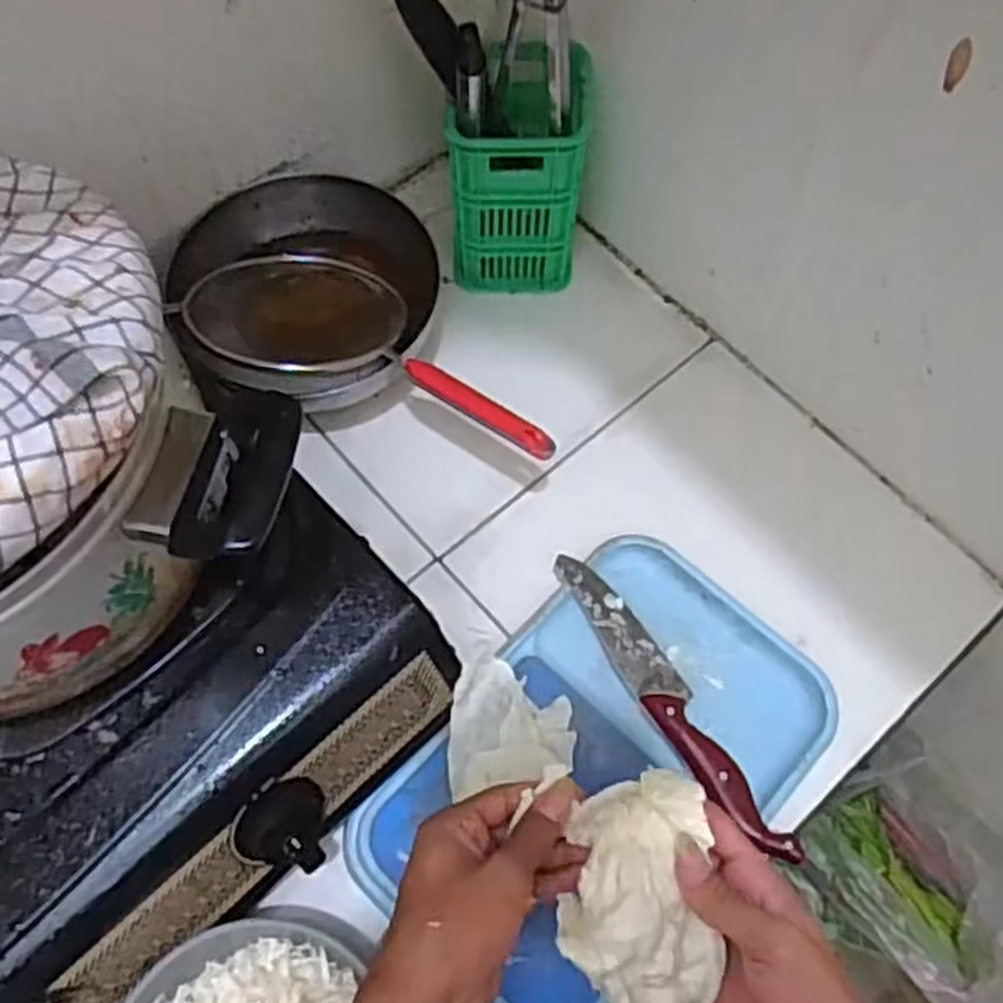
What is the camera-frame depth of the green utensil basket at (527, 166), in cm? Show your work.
Edges: (520, 41), (519, 293)
Physical span across the view ≈ 19.5 cm
Span in the image = √((520 - 519)² + (293 - 41)²) = 252 px
Focal length ≈ 920 px
Distance from the camera = focal length × physical span / span in the image = 920 × 19.5 / 252 = 71.2 cm
